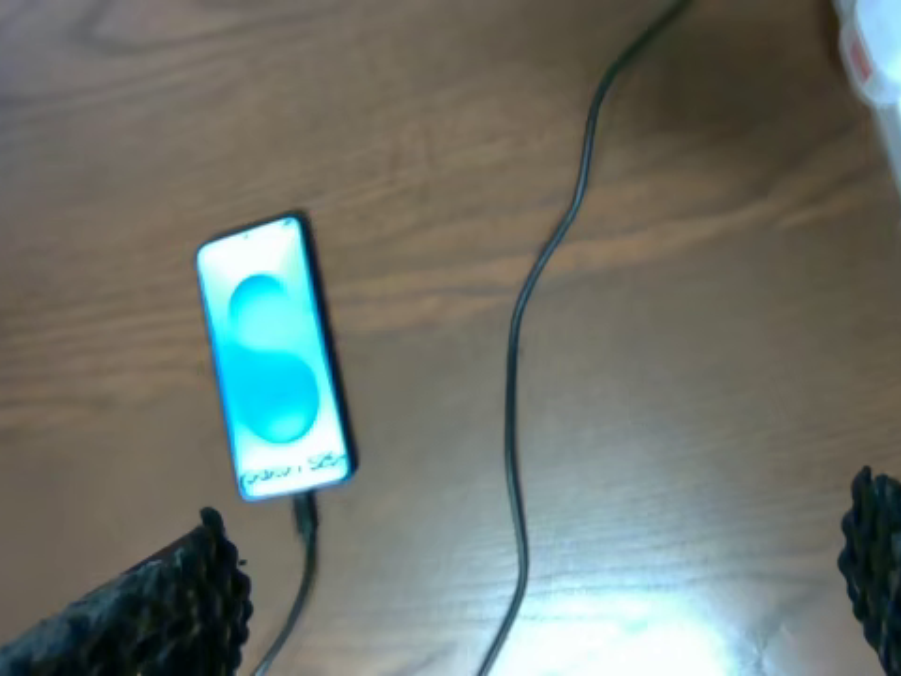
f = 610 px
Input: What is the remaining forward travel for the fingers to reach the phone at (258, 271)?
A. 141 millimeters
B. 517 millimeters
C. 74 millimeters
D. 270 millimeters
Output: D
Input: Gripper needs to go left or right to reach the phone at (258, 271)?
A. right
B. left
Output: B
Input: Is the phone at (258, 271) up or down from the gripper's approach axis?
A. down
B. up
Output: A
